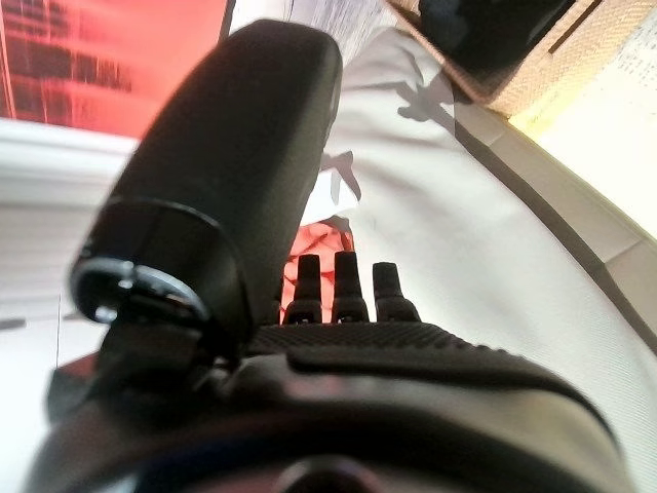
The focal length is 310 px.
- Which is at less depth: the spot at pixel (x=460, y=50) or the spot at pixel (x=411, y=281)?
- The spot at pixel (x=411, y=281), I think.
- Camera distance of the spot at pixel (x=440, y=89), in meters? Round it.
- It's about 0.53 m away.
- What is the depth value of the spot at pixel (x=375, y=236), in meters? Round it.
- About 0.41 m.
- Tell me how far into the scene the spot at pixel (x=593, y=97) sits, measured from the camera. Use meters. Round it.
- About 0.56 m from the camera.
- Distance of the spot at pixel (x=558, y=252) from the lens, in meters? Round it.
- Roughly 0.35 m from the viewpoint.
